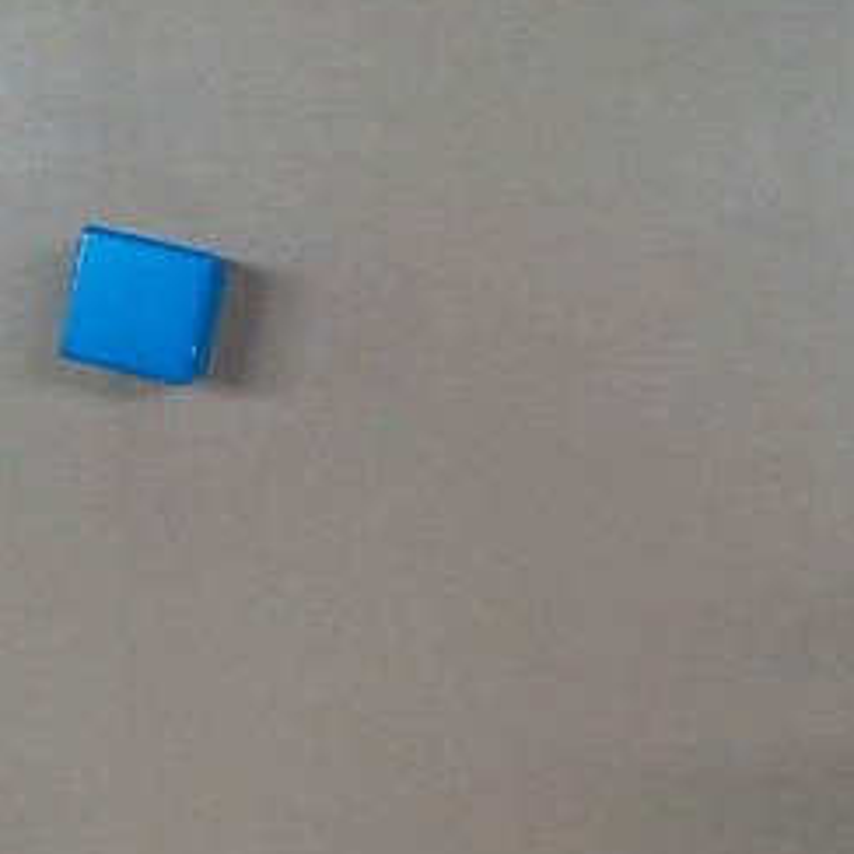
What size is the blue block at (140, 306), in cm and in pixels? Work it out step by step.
Physical span: about 5.4 cm
Edge pixels: (72, 293), (216, 322)
Span in the image = sqrt((216 - 72)^2 + (322 - 293)^2) = 147 px
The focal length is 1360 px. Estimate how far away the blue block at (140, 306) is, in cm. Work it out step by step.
Depth = focal length * physical span / span in the image = 1360 * 5.4 / 147 = 50.0 cm
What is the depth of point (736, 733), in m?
0.567
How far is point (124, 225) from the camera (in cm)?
53.9
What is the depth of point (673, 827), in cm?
57.5
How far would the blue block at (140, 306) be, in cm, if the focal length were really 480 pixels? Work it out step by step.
Depth = focal length * physical span / span in the image = 480 * 5.4 / 147 = 17.6 cm
